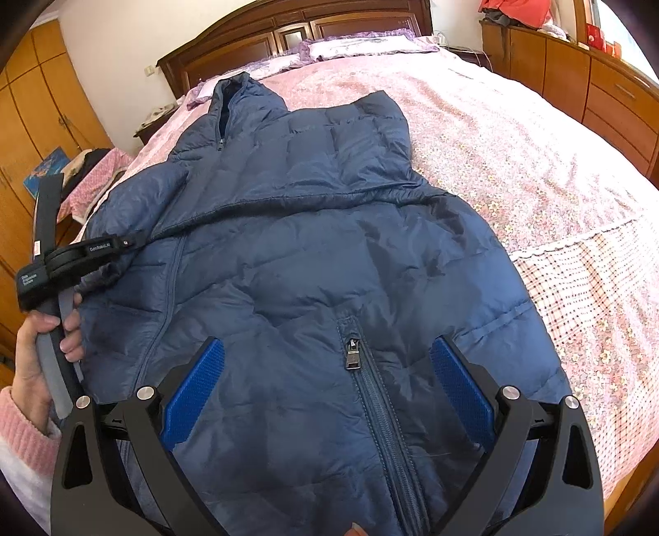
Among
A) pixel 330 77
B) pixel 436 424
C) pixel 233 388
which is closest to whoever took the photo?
pixel 436 424

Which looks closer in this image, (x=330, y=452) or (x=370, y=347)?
(x=330, y=452)

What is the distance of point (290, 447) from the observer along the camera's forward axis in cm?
11.8

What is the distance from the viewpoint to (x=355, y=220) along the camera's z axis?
20.7 centimetres

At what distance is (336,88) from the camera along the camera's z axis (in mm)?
590

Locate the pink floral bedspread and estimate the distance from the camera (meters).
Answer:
(535,164), 0.252 meters

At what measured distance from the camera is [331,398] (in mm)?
139

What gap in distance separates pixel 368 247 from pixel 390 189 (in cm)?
7.9

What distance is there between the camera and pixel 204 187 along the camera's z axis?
293 mm

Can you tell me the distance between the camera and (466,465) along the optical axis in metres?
0.091

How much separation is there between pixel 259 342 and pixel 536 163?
0.416m

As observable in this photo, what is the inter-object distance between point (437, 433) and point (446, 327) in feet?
0.203

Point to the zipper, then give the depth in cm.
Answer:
[352,358], 15.4 cm

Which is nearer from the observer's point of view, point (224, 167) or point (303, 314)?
point (303, 314)

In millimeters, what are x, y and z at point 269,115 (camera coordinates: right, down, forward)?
(-102, -271, 378)

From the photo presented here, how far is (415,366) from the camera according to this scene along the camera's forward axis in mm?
135

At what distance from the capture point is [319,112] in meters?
0.313

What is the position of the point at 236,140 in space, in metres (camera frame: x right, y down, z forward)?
(-0.159, -0.224, 0.378)

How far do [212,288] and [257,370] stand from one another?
0.288ft

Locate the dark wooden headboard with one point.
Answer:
(288, 29)
